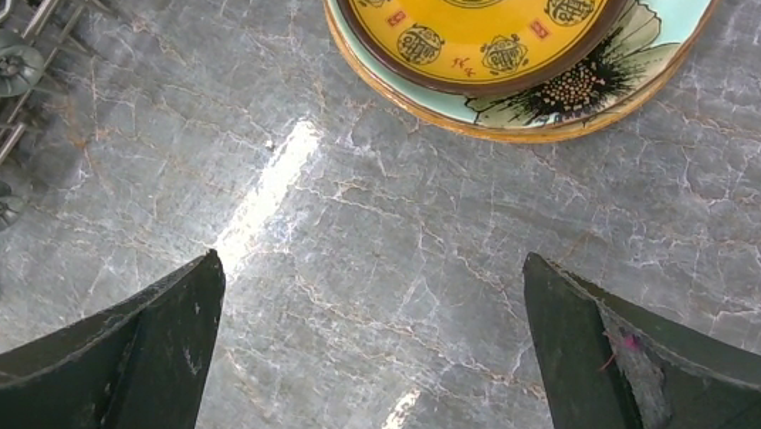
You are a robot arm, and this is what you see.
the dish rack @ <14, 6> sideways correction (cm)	left 19.0
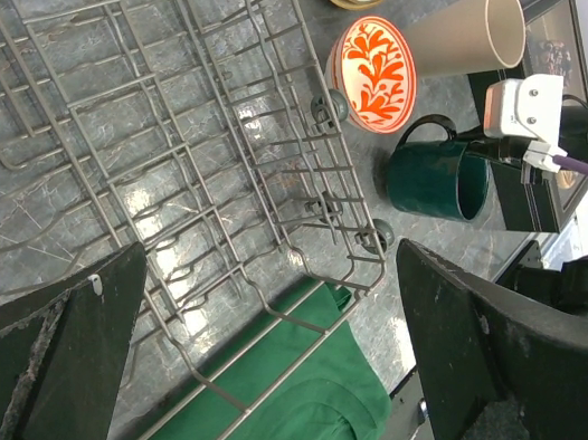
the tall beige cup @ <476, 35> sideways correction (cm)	right 20.2
